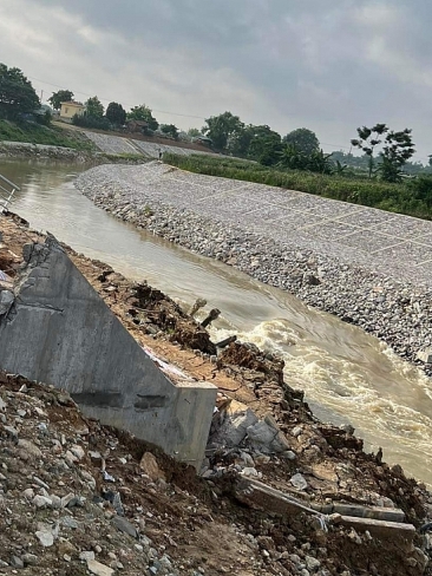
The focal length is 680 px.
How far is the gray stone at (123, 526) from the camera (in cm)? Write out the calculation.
Endpoints: (111, 519), (137, 533)
Actual size ~ 25.8 cm
Size in the image = sqrt((137 - 111)**2 + (533 - 519)**2) = 30 px
Distance = focal length * actual size / size in the image = 680 * 25.8 / 30 = 584.8 cm
